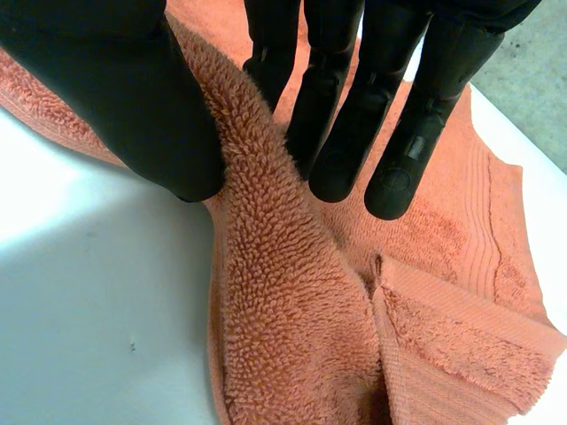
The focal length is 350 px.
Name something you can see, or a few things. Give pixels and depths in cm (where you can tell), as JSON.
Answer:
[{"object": "bare table", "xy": [98, 301], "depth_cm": 11.5}, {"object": "towel", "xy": [283, 319]}]

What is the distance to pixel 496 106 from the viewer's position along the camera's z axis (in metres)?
0.569

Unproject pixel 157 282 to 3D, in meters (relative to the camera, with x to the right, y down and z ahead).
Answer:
(-0.045, 0.027, 0.126)

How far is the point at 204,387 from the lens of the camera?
0.115 meters

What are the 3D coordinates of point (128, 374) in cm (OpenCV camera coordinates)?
(-4.8, 5.2, 10.9)

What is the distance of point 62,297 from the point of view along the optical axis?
0.111 metres

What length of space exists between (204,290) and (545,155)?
2.059 ft

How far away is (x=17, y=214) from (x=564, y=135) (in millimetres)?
678

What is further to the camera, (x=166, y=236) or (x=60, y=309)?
(x=166, y=236)

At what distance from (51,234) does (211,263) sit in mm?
57

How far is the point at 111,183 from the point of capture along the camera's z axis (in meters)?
0.137

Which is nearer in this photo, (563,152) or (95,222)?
(95,222)

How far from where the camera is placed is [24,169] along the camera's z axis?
125 millimetres

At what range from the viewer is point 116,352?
110mm

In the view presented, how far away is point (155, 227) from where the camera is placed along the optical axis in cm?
13.7

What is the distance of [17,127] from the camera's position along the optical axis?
0.428 ft
